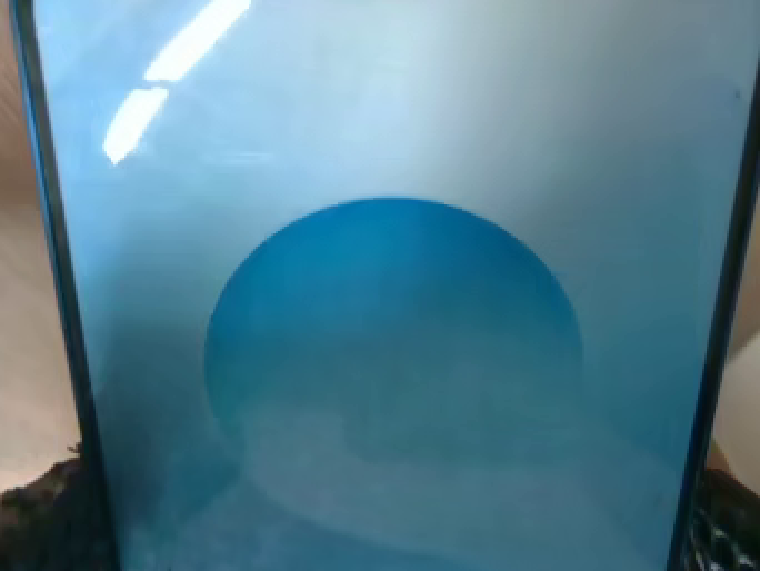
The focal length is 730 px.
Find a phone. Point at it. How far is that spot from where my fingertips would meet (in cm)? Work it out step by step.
Where the fingertips would meet: at (402, 506), depth ≈ 9.5 cm
Phone: at (401, 116), depth ≈ 7.4 cm
Ahead = object depth − fingertip depth = 7.4 − 9.5 = -2.1 cm
Right of the fingertips ≈ 0.0 cm
Down from the fingertips ≈ -4.7 cm
Straight-line distance = √(ahead² + right² + down²) = √((-2.1)² + 0.0² + (-4.7)²) = 5.1 cm
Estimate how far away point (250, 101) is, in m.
0.07
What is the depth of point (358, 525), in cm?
9.1
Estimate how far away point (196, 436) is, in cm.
8.7
